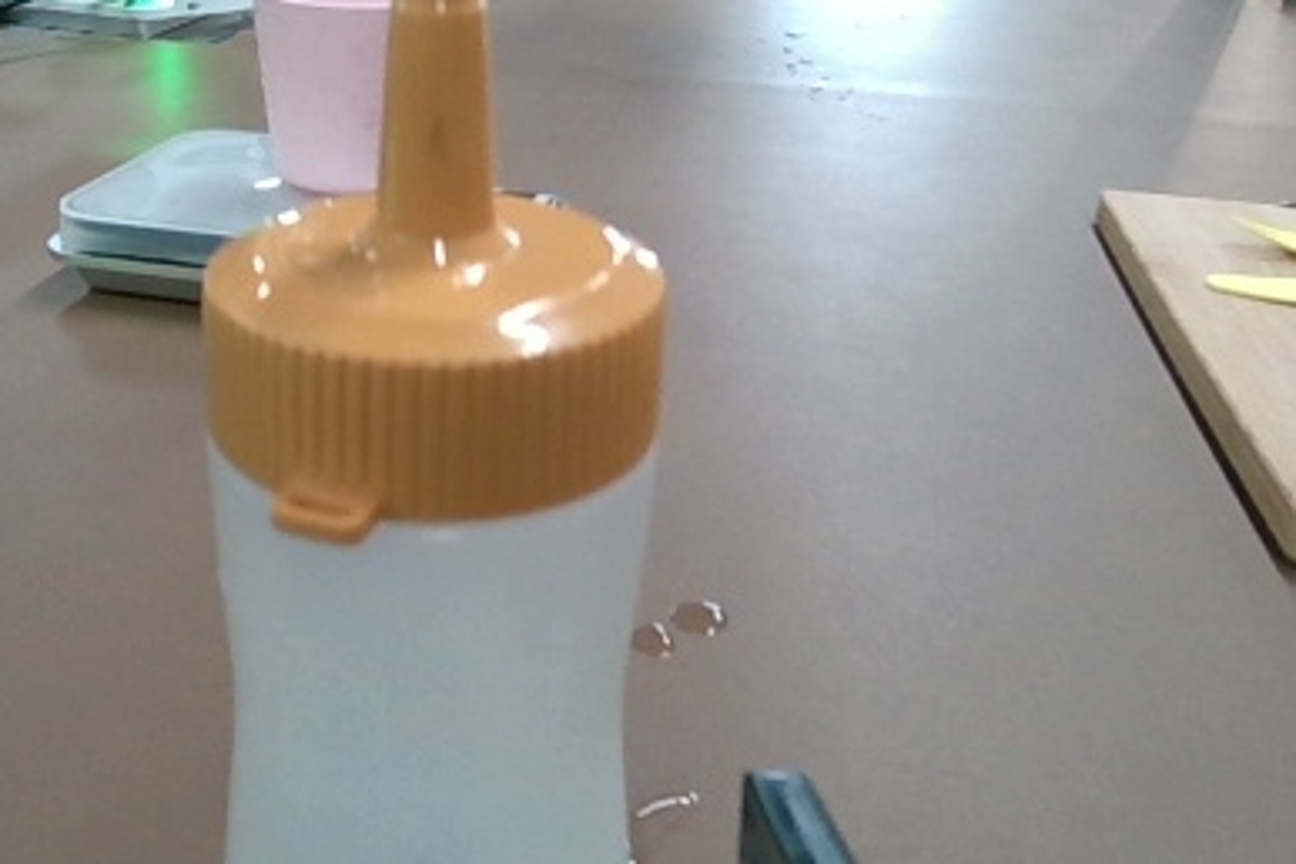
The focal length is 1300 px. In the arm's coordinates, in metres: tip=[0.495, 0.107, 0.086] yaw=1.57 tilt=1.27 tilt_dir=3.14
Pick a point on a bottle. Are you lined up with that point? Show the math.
Bottle: at (437, 349)
Where the gripper would land if it went straight down: (371, 795)
Error right in the picture ≈ 0.009 m
Error up in the picture ≈ -0.014 m (as if seen from straight overhead; perspective puts the point's pixel above the landing spot)
Picture right, in the arm's axes = (cos(yaw), sin(yaw)) = (cos(1.57), sin(1.57)) = (0.001, 1.000)
Picture up, in the arm's axes = (-sin(yaw), cos(yaw)) = (-1.000, 0.001)
Move = error right × picture right + error up × picture up = 0.009 × (0.001, 1.000) + (-0.014) × (-1.000, 0.001) = (0.014, 0.009) m
Target = tip + move = (0.495, 0.107) + (0.014, 0.009) = (0.509, 0.116) m
Distance to move = √(0.014² + 0.009²) = 0.017 m
Lined up (within 0.02 m)? 0.017 < 0.02, so yes
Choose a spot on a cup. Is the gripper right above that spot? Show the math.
Cup: at (319, 18)
Where the gripper would land if it went straight down: (371, 795)
Error right in the picture ≈ -0.040 m
Error up in the picture ≈ 0.398 m
Picture right, in the arm's axes = (cos(yaw), sin(yaw)) = (cos(1.57), sin(1.57)) = (0.001, 1.000)
Picture up, in the arm's axes = (-sin(yaw), cos(yaw)) = (-1.000, 0.001)
Move = error right × picture right + error up × picture up = -0.040 × (0.001, 1.000) + 0.398 × (-1.000, 0.001) = (-0.398, -0.040) m
Target = tip + move = (0.495, 0.107) + (-0.398, -0.040) = (0.097, 0.067) m
Distance to move = √((-0.398)² + (-0.040)²) = 0.400 m
Lined up (within 0.02 m)? 0.400 ≥ 0.02, so no
